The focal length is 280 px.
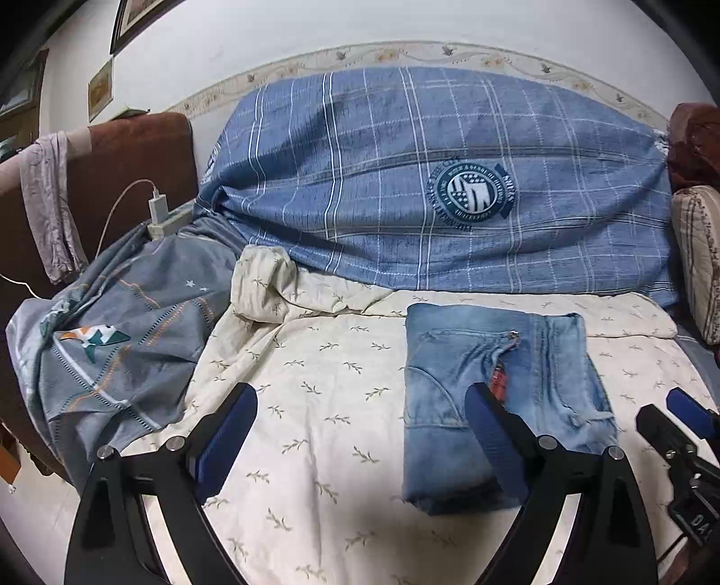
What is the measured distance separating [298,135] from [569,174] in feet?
1.697

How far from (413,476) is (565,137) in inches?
23.56

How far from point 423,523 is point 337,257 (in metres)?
0.411

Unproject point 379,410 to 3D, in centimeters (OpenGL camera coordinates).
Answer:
(2.0, -11.8, -25.8)

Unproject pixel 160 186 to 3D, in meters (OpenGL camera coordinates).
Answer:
(-0.621, 0.346, -0.656)

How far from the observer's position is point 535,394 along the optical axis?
19.3cm

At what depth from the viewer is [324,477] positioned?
0.199 metres

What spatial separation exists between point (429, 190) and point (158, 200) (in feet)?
1.736

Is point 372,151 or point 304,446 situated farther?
point 372,151

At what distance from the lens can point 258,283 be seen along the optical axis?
14.72 inches

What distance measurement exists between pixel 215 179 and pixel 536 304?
2.050 ft

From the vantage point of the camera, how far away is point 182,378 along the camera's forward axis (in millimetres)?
279

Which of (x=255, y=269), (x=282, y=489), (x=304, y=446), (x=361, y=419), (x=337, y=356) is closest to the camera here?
(x=282, y=489)

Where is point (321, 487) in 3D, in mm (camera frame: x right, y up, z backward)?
(-32, -164, -190)

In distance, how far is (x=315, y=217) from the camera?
43.4 centimetres

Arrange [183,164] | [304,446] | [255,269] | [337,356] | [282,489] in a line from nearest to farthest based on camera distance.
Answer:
[282,489]
[304,446]
[337,356]
[255,269]
[183,164]

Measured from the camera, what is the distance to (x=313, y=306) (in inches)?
16.23

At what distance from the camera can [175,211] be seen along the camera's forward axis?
0.508m

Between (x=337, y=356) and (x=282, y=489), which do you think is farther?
(x=337, y=356)

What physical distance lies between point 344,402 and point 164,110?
1.221 meters

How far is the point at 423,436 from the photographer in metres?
0.182

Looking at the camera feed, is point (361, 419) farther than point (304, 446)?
Yes

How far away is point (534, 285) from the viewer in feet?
1.282
